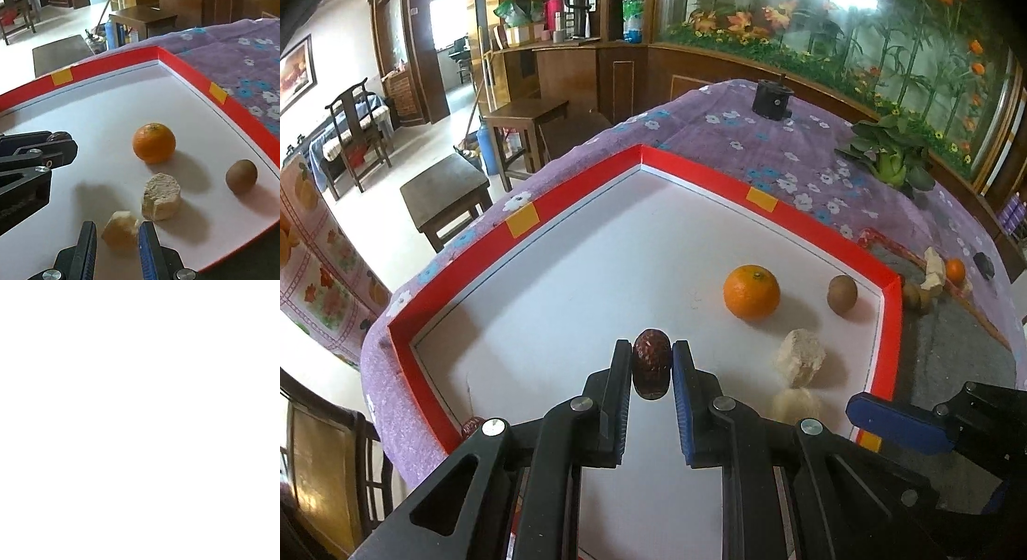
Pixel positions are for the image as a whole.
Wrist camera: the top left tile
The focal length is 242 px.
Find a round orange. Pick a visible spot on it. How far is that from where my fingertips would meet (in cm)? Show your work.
Where the fingertips would meet: pixel (115, 235), depth ≈ 12.9 cm
Round orange: pixel (153, 143), depth ≈ 17.8 cm
Ahead = object depth − fingertip depth = 17.8 − 12.9 = 4.9 cm
Right of the fingertips ≈ 2.9 cm
Down from the fingertips ≈ -5.5 cm
Straight-line distance = √(ahead² + right² + down²) = √(4.9² + 2.9² + (-5.5)²) = 7.9 cm
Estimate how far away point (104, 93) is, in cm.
27.2
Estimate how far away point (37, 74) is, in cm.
88.1
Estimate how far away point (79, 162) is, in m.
0.209
